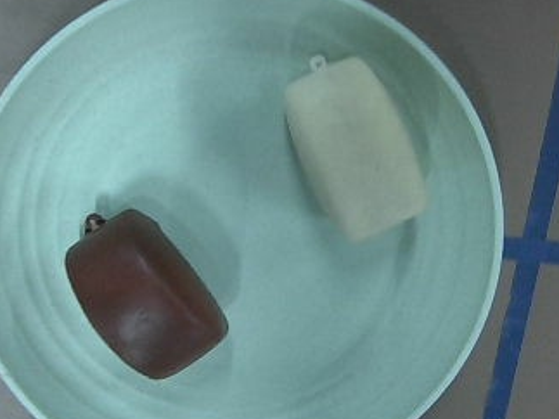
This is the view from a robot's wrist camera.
With only a small cloth at hand, which would be easier to cover completely, the pale green round plate at pixel (210, 85) or the oblong cream bun?
the oblong cream bun
Comparing the pale green round plate at pixel (210, 85) with the oblong cream bun, is it an error to call the pale green round plate at pixel (210, 85) the smaller one?
yes
